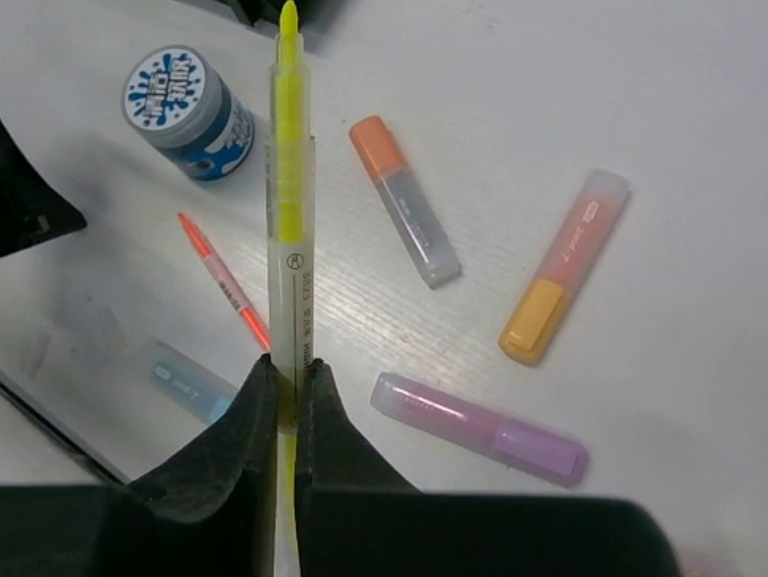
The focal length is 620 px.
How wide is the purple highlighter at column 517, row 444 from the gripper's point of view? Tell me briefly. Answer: 0.023 m
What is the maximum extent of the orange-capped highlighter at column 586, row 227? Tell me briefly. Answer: Estimated 0.123 m.
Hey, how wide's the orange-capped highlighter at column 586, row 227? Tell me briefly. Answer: Something like 0.024 m.
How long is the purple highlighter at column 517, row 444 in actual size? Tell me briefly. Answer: About 0.119 m, I think.
